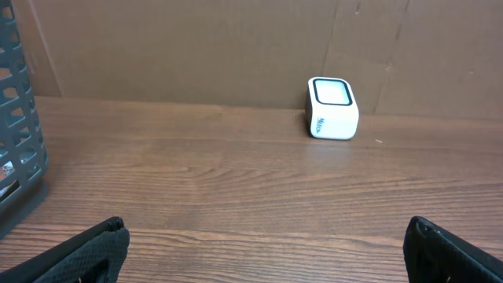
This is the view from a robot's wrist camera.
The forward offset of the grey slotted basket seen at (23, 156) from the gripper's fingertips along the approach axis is 19.7 cm.
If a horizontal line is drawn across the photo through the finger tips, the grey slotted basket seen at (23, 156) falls above it.
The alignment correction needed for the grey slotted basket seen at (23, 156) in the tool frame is 27.7 cm to the left and 7.8 cm down.
